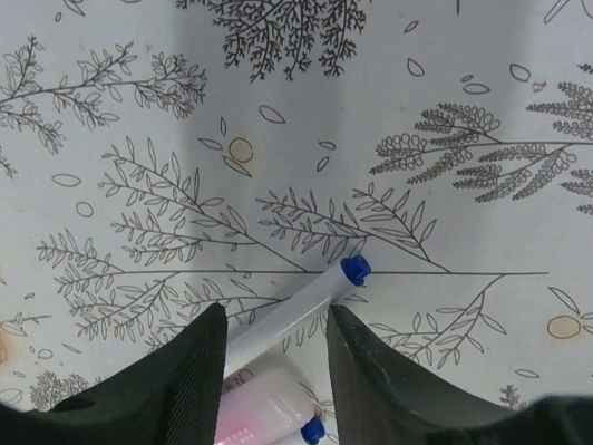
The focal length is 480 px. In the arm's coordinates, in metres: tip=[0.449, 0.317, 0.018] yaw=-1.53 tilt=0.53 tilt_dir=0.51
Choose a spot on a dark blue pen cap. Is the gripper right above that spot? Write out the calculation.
Dark blue pen cap: pixel (356, 265)
Spot straight below the gripper: (286, 298)
Gap right in the picture ≈ 0.023 m
Gap up in the picture ≈ 0.015 m
Picture right, in the arm's axes = (cos(yaw), sin(yaw)) = (cos(-1.53), sin(-1.53)) = (0.041, -0.999)
Picture up, in the arm's axes = (-sin(yaw), cos(yaw)) = (0.999, 0.041)
Move = gap right × picture right + gap up × picture up = 0.023 × (0.041, -0.999) + 0.015 × (0.999, 0.041) = (0.016, -0.022) m
New position = tip + move = (0.449, 0.317) + (0.016, -0.022) = (0.465, 0.295) m
Distance to move = √(0.016² + (-0.022)²) = 0.027 m
Lined up (within 0.02 m)? 0.027 ≥ 0.02, so no
